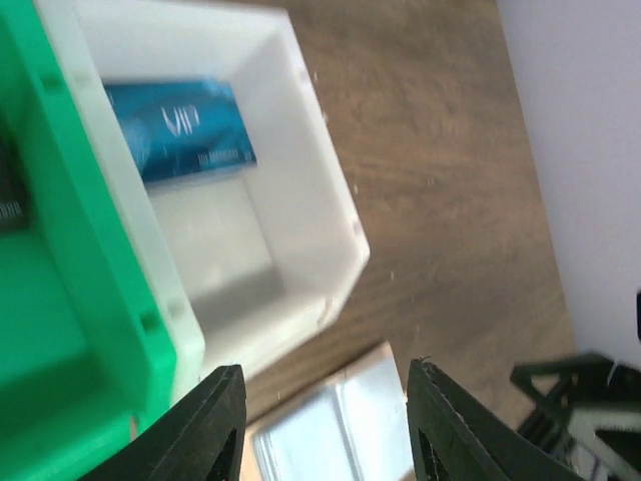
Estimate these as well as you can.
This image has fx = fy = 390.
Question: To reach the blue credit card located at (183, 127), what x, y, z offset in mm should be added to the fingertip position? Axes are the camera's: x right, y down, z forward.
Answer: -78, -99, 121

